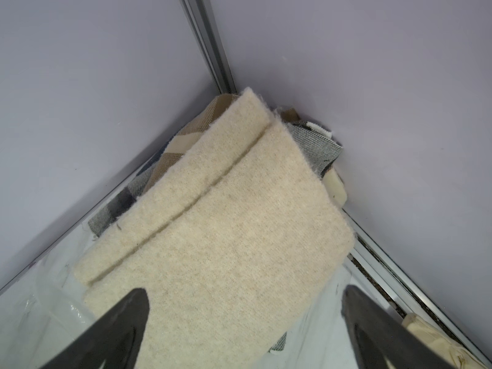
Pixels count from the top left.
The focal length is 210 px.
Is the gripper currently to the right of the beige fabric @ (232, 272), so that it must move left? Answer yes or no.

Yes

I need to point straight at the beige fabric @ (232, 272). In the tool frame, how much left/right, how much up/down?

0.5 in left; 3.6 in down

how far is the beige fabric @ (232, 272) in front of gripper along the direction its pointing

3.7 in

